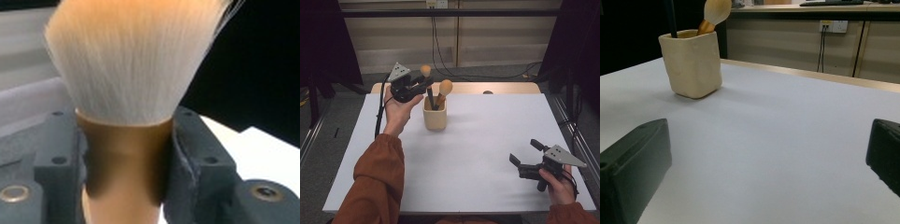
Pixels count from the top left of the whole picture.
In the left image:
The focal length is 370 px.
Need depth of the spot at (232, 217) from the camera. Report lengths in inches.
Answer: 2.9 in.
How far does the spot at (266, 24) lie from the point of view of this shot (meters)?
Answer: 1.236 m.
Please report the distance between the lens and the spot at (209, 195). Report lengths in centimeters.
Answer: 7.8 cm.
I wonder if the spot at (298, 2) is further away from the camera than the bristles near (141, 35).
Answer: Yes.
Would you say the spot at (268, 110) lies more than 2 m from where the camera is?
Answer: No.
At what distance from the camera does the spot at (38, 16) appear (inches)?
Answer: 60.0 in.
